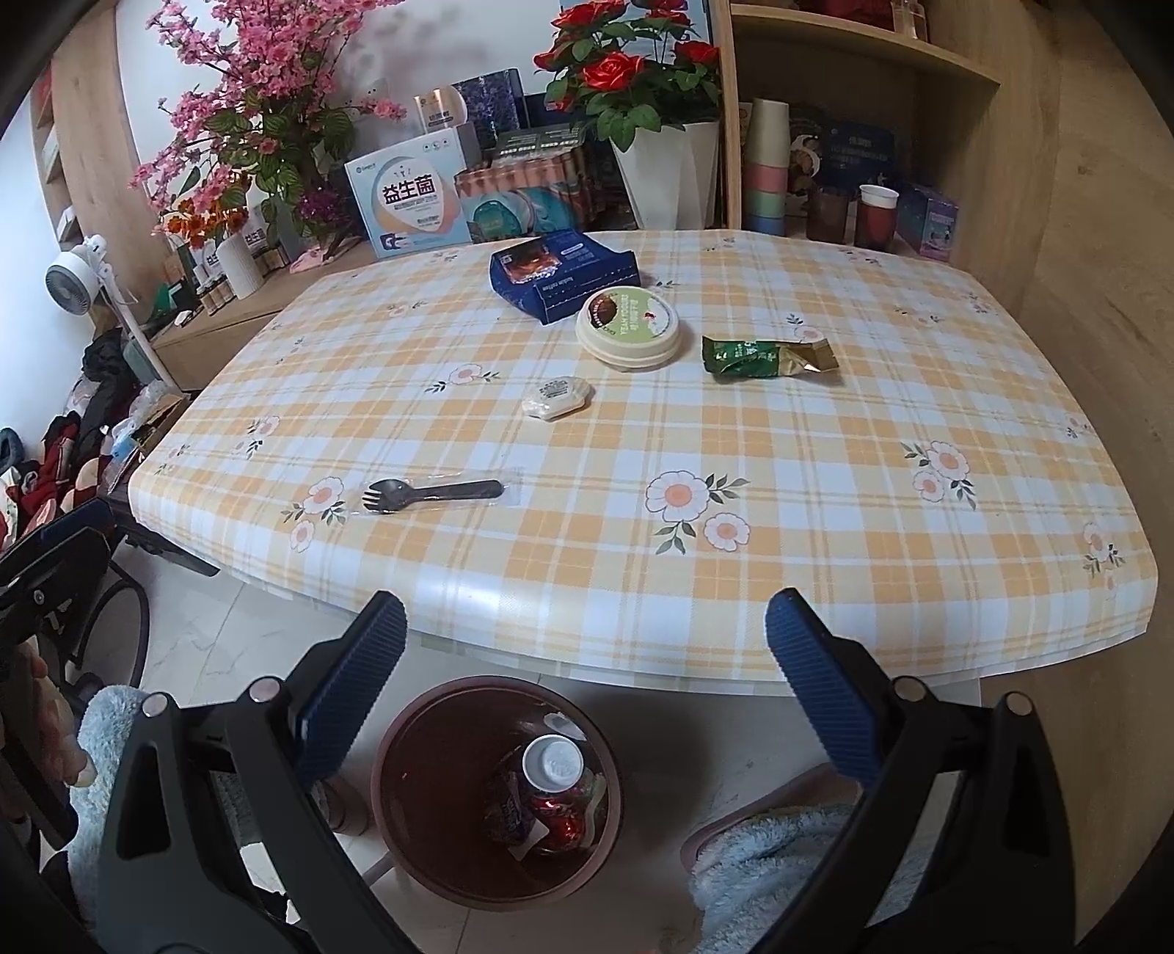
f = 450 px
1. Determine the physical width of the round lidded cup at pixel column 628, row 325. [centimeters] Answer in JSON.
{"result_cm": 8.5}
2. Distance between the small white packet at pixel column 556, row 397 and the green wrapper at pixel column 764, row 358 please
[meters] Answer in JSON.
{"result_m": 0.162}
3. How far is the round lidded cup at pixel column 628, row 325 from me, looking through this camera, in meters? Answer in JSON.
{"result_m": 0.354}
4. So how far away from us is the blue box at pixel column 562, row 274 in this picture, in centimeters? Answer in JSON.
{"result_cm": 41.4}
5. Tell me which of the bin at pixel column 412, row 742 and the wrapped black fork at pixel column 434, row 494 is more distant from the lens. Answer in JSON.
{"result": "bin"}
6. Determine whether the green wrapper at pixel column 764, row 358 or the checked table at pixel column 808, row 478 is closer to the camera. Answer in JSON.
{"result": "checked table"}
